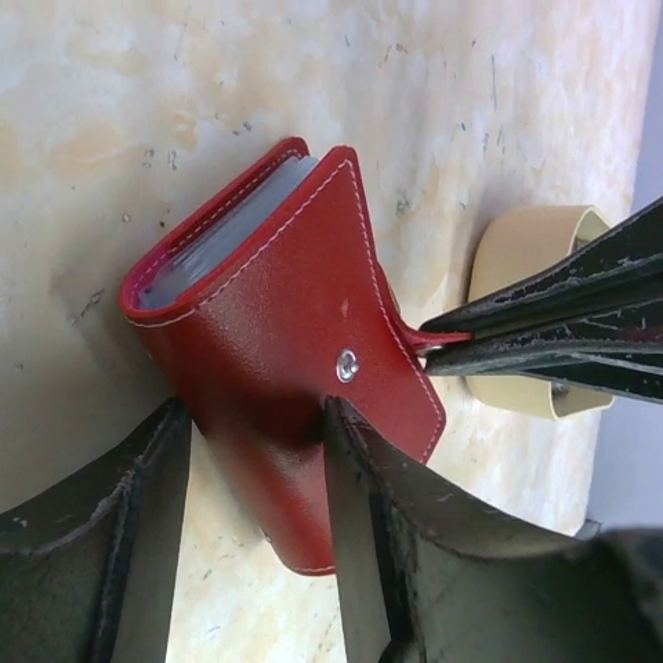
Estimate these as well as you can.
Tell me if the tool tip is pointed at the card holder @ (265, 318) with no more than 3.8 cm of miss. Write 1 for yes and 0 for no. 1
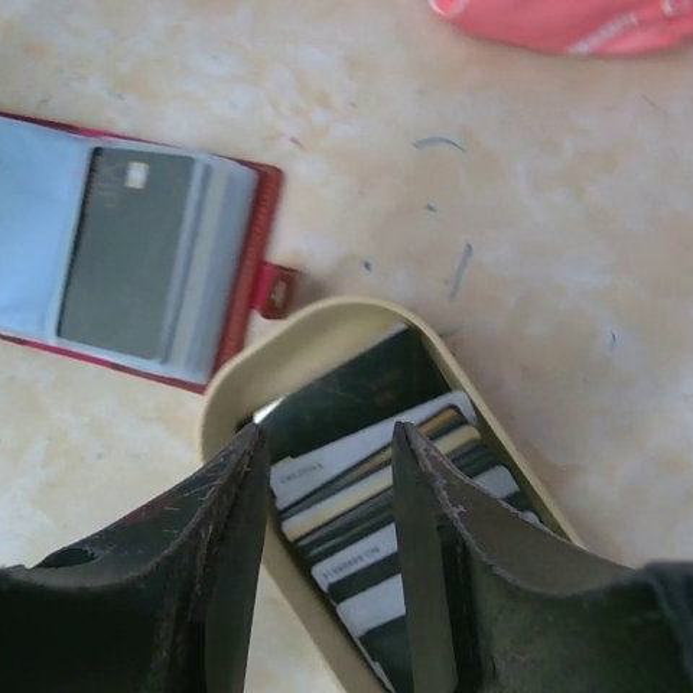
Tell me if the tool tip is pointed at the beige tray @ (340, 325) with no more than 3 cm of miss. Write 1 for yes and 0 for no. 0
